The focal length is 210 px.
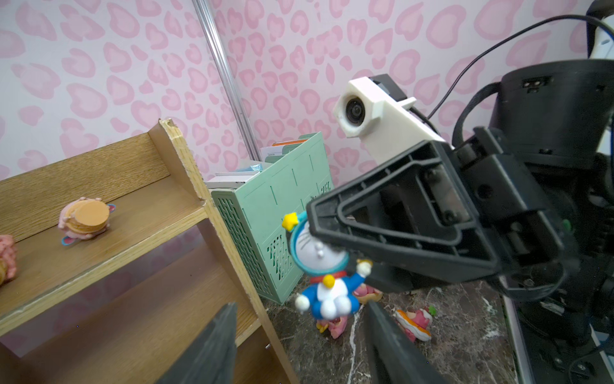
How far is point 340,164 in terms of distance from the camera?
0.743 meters

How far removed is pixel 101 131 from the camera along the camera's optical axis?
0.515m

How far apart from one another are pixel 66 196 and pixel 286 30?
616 millimetres

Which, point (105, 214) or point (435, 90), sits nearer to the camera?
point (105, 214)

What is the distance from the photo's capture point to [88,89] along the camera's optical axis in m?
0.496

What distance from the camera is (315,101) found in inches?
26.72

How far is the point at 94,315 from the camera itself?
0.365m

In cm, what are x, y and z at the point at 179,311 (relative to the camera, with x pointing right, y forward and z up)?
(-17.8, 31.7, -16.6)

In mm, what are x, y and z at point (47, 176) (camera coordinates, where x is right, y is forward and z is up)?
(-363, 308, 20)

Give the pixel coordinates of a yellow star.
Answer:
[290, 222]

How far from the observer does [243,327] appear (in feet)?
0.866

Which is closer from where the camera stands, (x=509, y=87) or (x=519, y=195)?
(x=519, y=195)

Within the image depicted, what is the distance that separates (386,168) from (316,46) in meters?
0.617

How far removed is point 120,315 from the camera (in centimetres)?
34.6

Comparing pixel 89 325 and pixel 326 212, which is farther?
pixel 89 325

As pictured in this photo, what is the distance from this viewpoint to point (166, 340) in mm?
280

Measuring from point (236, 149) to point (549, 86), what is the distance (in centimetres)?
80.7

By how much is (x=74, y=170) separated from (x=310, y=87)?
57.5 cm
